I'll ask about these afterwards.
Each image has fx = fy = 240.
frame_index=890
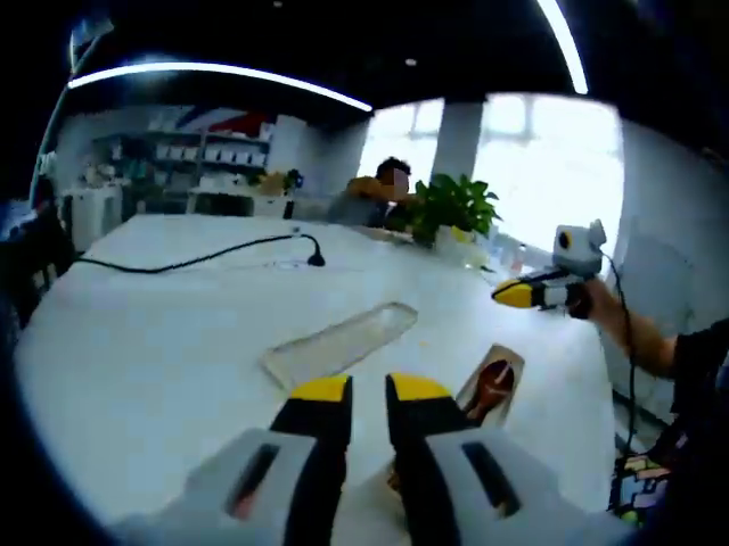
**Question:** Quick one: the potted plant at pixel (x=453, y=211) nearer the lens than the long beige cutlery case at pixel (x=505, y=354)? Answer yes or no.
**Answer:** no

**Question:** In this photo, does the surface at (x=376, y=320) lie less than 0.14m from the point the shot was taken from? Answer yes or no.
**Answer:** no

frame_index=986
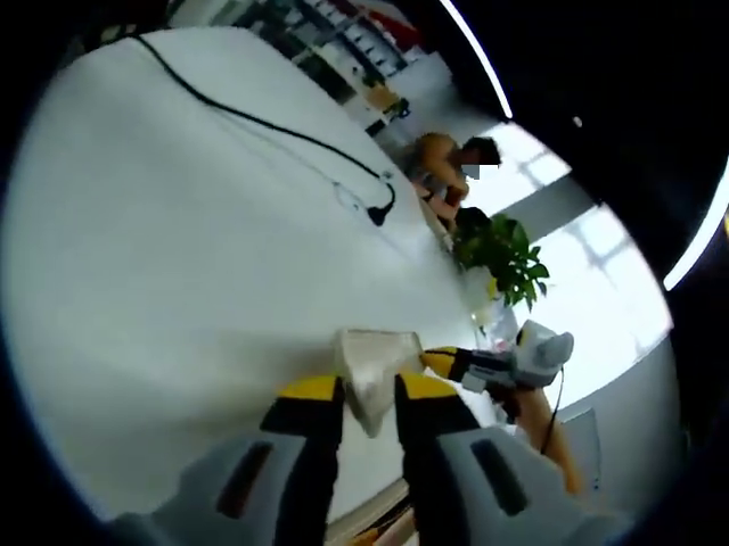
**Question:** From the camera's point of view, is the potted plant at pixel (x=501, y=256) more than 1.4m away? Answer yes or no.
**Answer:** no

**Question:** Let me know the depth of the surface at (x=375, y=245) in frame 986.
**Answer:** 0.359m

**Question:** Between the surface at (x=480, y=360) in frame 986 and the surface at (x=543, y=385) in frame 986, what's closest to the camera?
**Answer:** the surface at (x=543, y=385) in frame 986

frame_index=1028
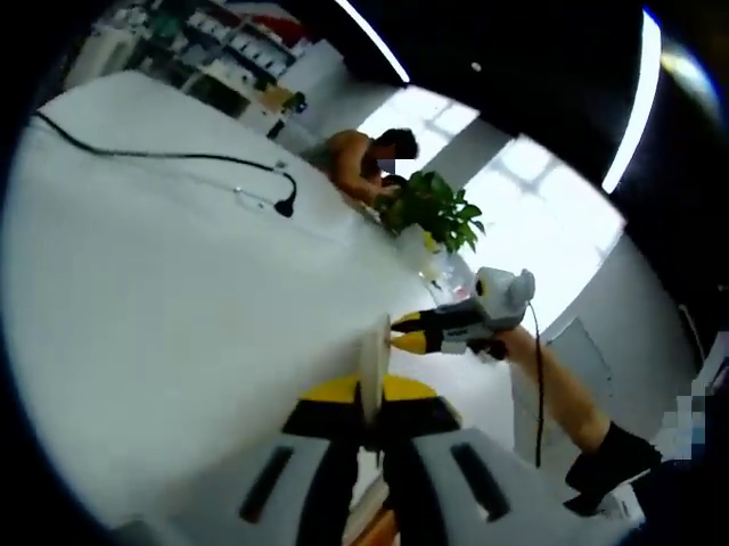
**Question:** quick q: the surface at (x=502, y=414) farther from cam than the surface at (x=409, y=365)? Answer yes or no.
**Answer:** yes

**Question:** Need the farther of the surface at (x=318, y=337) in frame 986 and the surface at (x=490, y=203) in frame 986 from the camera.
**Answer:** the surface at (x=490, y=203) in frame 986

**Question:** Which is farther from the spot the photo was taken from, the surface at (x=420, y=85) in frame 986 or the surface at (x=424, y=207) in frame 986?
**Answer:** the surface at (x=420, y=85) in frame 986

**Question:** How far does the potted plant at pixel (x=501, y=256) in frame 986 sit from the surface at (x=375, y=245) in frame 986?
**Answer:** 0.671m

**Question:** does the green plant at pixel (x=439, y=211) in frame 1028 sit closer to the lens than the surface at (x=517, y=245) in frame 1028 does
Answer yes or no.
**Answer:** yes

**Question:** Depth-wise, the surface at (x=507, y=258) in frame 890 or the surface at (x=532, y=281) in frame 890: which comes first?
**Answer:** the surface at (x=532, y=281) in frame 890

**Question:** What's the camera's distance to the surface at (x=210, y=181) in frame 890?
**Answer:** 2.234m

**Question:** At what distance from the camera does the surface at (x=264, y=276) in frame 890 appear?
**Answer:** 0.363m

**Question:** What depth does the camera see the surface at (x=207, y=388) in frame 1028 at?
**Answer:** 0.104m

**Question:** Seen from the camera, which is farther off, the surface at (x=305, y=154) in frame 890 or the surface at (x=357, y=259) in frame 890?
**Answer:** the surface at (x=305, y=154) in frame 890

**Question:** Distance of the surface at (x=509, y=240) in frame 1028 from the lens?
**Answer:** 2.168m

